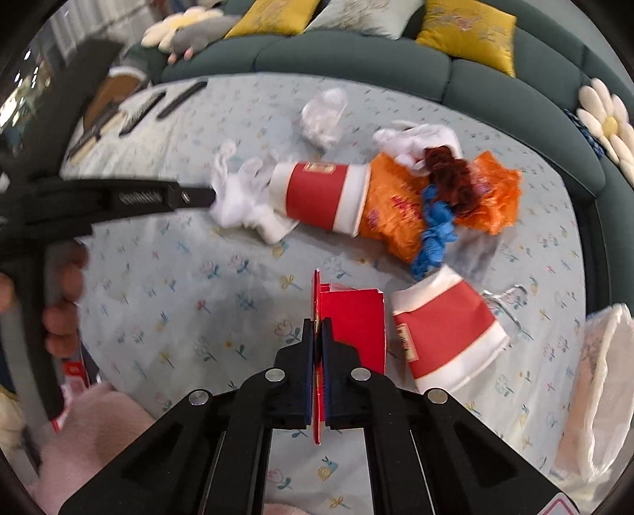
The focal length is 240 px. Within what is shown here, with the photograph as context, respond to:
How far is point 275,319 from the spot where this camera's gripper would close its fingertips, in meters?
0.077

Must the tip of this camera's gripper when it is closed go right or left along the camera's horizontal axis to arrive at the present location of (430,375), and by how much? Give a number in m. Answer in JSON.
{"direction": "right", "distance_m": 0.075}

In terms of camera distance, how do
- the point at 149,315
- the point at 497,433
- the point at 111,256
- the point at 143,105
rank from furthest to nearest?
1. the point at 143,105
2. the point at 111,256
3. the point at 149,315
4. the point at 497,433

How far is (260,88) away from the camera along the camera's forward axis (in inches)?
14.55

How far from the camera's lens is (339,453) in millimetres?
148

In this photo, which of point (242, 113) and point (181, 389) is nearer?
point (181, 389)

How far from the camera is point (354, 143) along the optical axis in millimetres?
281

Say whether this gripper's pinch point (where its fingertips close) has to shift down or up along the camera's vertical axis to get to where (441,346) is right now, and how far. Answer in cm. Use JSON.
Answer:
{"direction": "down", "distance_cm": 1.9}

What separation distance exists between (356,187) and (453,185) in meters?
0.087

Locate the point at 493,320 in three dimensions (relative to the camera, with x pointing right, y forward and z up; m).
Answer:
(0.134, 0.151, -0.041)

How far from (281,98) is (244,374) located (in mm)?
407

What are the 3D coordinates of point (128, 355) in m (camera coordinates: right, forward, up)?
(-0.195, 0.184, -0.091)

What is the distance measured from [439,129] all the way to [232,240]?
262 millimetres

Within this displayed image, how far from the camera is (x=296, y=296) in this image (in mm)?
204

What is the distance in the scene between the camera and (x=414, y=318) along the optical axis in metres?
0.158

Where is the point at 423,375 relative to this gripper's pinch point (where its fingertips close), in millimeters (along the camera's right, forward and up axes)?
(70, 15, -37)

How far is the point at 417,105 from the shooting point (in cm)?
32.2

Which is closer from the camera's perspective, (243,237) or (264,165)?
(243,237)

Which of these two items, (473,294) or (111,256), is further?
(111,256)

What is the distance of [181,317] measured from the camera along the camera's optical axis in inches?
7.86

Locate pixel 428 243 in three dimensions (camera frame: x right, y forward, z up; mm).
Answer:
(86, 180, 19)

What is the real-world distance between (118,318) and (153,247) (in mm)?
92

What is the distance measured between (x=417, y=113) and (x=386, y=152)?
168 millimetres

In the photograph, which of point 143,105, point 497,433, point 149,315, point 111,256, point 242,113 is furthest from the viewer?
point 143,105

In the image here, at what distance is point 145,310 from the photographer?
20.4 centimetres

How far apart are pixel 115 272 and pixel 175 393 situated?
0.170m

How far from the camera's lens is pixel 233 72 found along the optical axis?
2.389 feet
